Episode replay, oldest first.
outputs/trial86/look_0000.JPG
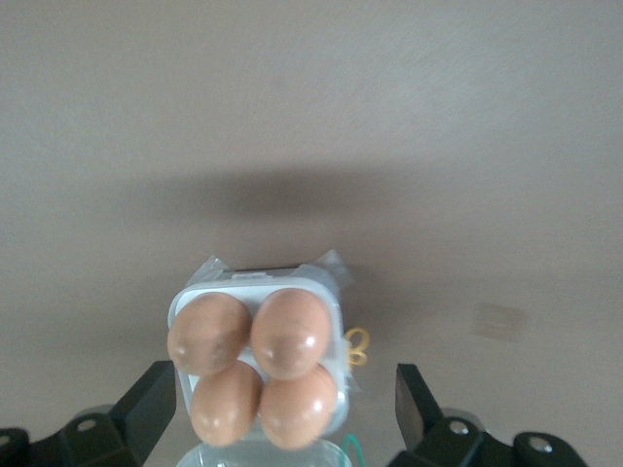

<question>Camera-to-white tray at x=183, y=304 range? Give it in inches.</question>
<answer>8.4 inches</answer>
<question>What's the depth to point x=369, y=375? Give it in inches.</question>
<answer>10.1 inches</answer>
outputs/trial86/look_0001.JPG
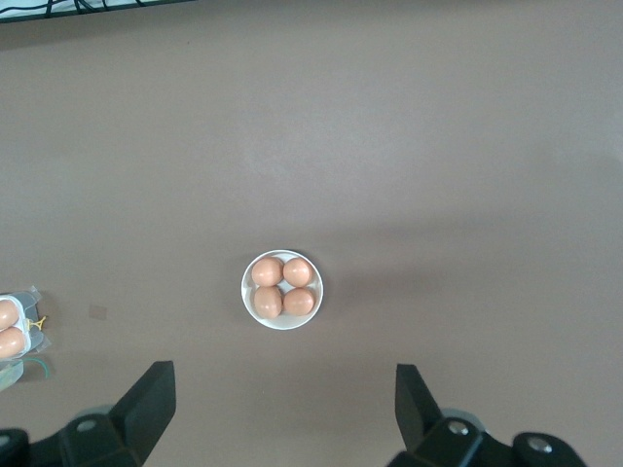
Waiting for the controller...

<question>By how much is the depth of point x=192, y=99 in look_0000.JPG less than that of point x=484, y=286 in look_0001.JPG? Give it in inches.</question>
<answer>13.8 inches</answer>
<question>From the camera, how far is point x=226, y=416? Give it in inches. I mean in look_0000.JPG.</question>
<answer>7.9 inches</answer>
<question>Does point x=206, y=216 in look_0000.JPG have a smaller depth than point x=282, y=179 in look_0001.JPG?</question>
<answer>yep</answer>
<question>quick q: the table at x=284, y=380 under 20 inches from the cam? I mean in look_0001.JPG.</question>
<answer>nope</answer>
